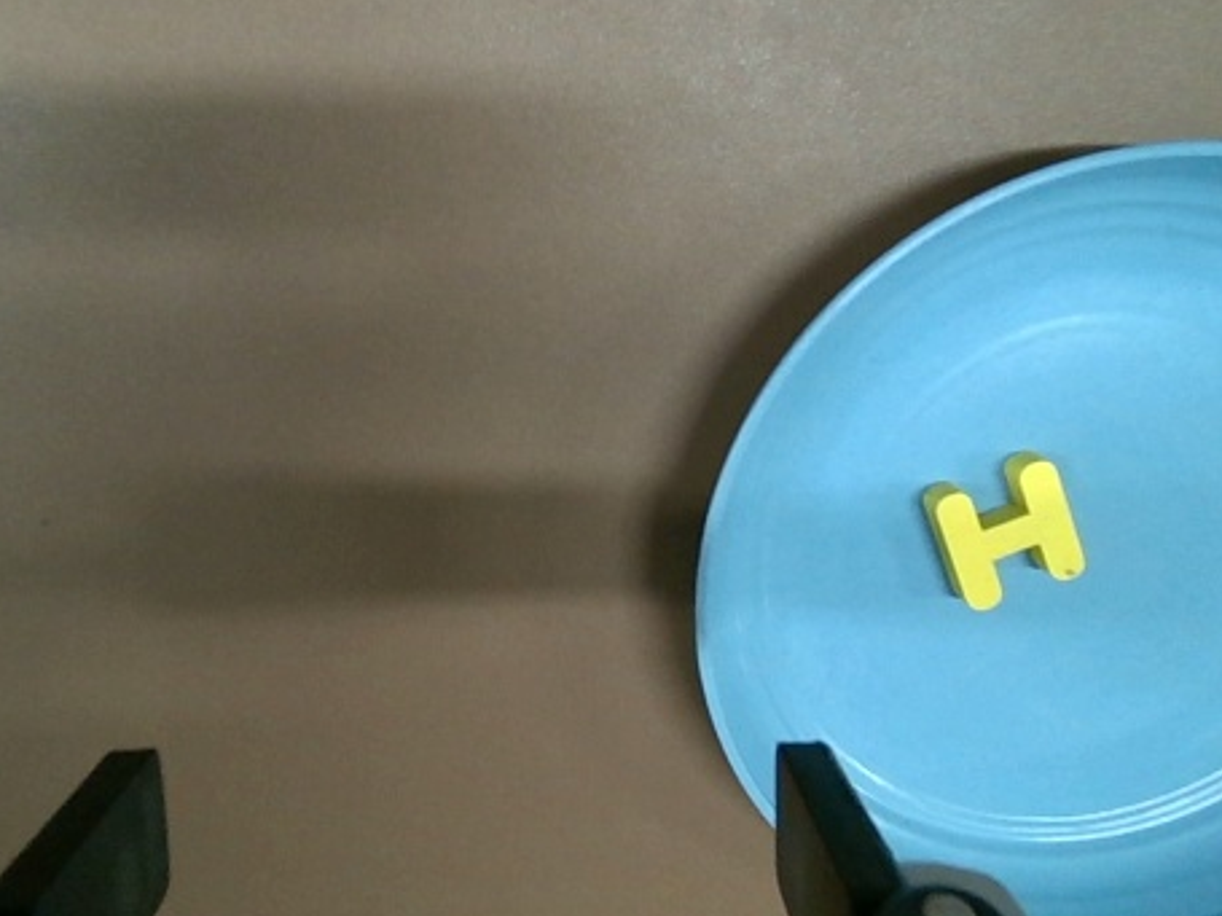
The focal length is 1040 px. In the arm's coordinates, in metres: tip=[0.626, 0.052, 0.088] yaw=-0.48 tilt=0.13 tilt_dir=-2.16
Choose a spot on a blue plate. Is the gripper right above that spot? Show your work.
Blue plate: pixel (1153, 740)
Going straight down, the gripper lands at: (496, 534)
Error right in the picture ≈ 0.166 m
Error up in the picture ≈ -0.058 m
Picture right, in the arm's axes = (cos(yaw), sin(yaw)) = (cos(-0.48), sin(-0.48)) = (0.887, -0.462)
Picture up, in the arm's axes = (-sin(yaw), cos(yaw)) = (0.462, 0.887)
Move = error right × picture right + error up × picture up = 0.166 × (0.887, -0.462) + (-0.058) × (0.462, 0.887) = (0.120, -0.128) m
Target = tip + move = (0.626, 0.052) + (0.120, -0.128) = (0.746, -0.076) m
Distance to move = √(0.120² + (-0.128)²) = 0.175 m
Lined up (within 0.02 m)? 0.175 ≥ 0.02, so no
